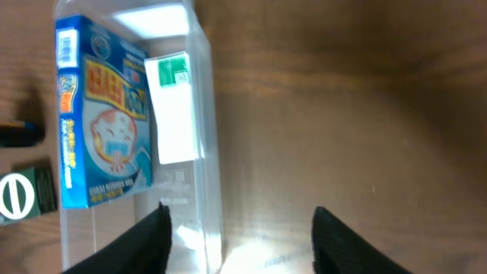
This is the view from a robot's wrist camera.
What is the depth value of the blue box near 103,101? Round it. About 24 cm.
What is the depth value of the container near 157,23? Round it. About 28 cm.
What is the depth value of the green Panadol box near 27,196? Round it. About 31 cm.
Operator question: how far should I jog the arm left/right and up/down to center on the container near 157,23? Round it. Move 10 cm to the left and 7 cm up to align with the container near 157,23.
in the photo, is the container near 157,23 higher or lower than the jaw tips In the photo, the container near 157,23 appears higher than the jaw tips.
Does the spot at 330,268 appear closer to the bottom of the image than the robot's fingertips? Yes.
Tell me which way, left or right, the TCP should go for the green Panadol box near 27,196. Left, as far as I can tell.
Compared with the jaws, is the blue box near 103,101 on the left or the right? Left, I think.
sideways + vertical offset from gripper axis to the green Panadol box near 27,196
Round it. The in-plane displacement from the gripper axis to the green Panadol box near 27,196 amounts to 27 cm to the left and 13 cm down.
